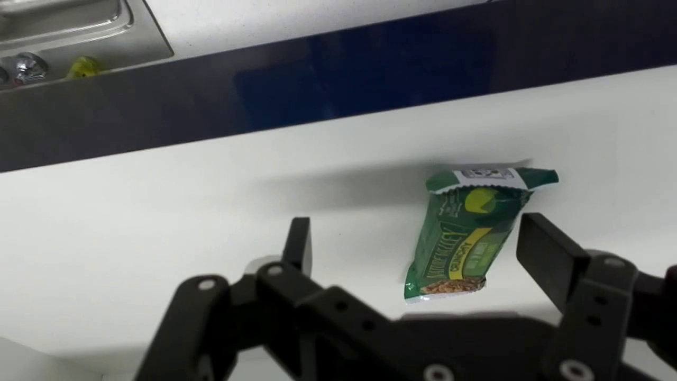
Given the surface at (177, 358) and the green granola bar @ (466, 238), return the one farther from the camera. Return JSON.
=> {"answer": "green granola bar @ (466, 238)"}
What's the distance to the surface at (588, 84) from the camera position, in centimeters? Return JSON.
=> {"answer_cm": 15.5}
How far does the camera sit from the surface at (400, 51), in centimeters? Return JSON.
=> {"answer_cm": 18.7}
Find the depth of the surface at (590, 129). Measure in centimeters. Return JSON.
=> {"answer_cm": 17.3}
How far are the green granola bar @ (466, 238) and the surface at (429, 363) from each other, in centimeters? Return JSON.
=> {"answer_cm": 13.2}
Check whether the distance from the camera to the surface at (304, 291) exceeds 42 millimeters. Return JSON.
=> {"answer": true}
